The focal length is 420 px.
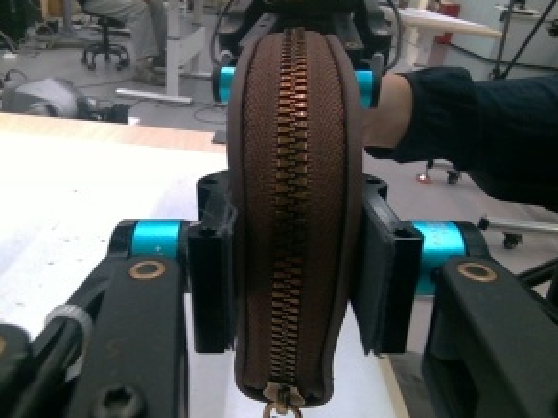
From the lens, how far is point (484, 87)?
0.35 meters

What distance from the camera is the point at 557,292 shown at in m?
0.50

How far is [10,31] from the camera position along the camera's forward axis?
3.28 m

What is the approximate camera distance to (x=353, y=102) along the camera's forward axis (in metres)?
0.09

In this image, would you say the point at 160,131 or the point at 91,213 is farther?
the point at 160,131

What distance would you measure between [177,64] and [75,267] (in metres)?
2.58

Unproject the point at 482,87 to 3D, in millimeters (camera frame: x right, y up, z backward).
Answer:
(167, 101, -351)

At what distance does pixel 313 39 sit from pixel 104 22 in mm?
3752

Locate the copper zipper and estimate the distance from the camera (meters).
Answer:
(288, 202), 0.085 meters

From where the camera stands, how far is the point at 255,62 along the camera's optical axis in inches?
3.53

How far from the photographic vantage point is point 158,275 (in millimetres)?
69

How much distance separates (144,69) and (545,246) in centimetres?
267.8

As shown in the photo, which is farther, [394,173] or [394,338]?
[394,173]

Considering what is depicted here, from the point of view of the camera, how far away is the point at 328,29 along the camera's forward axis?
21.5cm

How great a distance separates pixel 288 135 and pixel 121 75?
328.2 cm

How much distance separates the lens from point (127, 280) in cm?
6.7

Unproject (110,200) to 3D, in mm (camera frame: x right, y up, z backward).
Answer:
(-154, 8, -370)

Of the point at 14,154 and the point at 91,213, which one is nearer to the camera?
the point at 91,213
